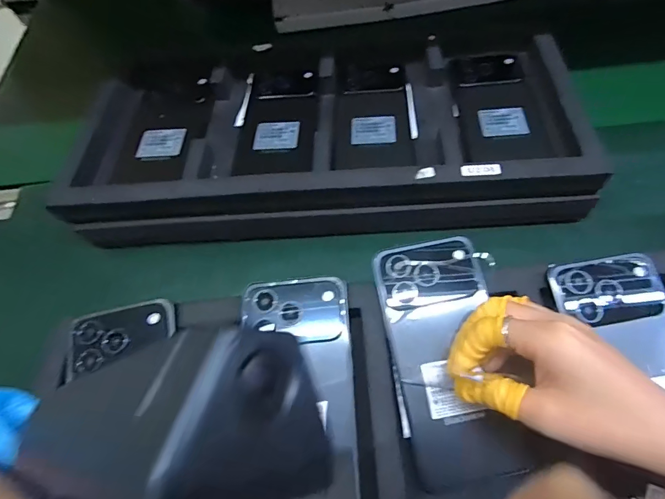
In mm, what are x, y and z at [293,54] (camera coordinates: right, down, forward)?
(-41, -215, 448)

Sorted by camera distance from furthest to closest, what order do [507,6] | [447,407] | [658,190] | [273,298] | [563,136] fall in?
[507,6], [658,190], [563,136], [273,298], [447,407]

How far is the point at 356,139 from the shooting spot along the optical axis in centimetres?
38.5

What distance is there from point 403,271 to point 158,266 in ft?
0.888

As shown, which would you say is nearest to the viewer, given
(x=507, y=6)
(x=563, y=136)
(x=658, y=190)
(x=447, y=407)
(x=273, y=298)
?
(x=447, y=407)

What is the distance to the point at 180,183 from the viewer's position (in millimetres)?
369

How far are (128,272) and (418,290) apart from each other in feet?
1.011

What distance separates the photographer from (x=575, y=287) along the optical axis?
27.3 centimetres

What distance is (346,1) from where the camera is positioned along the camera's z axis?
1.869 ft

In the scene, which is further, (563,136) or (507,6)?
(507,6)

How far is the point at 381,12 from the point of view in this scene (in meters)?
0.558

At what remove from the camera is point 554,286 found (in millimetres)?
276

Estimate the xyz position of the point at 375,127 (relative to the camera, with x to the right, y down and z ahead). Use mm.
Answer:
(43, -119, 389)

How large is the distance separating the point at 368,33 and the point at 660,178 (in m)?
0.360

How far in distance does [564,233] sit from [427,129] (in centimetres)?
16.6

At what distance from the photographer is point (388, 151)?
377mm

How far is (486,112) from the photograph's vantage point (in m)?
0.383

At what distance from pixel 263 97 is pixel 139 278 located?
229mm

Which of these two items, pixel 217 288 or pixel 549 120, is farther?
pixel 217 288

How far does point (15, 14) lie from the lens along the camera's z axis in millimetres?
717

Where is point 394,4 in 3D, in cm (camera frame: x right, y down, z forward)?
(8.8, -34.2, 55.6)

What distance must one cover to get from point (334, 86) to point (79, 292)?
0.338 meters

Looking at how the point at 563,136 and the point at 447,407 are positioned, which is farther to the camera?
the point at 563,136
